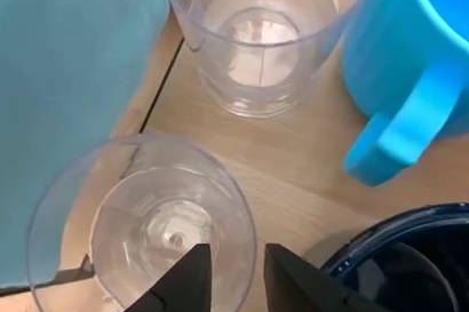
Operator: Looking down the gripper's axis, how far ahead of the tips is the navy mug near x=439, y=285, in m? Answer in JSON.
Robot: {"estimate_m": 0.049}
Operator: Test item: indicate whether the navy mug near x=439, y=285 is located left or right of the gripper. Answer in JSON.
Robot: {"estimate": "right"}
